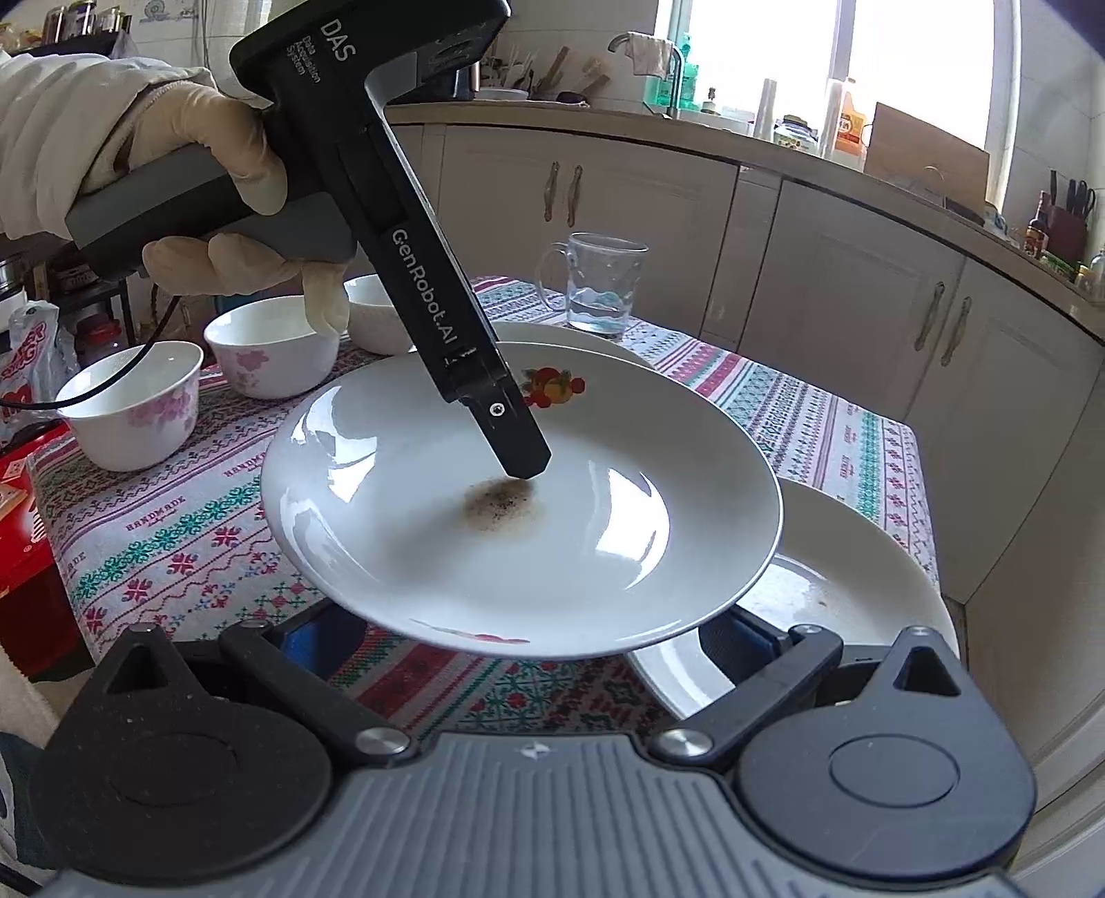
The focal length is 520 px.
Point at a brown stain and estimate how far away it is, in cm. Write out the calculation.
Location: (501, 503)
Edges: (463, 504), (536, 504)
Apparent span = 536 - 463 = 73 px
Physical span ≈ 2.4 cm
Depth = focal length × physical span / apparent span = 520 × 2.4 / 73 = 17.1 cm
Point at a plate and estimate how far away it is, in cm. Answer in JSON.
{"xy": [646, 528], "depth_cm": 16.6}
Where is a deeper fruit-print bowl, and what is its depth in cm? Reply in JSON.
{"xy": [128, 428], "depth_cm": 21.8}
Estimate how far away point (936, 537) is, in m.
0.860
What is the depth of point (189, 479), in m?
0.256
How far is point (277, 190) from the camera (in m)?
0.133
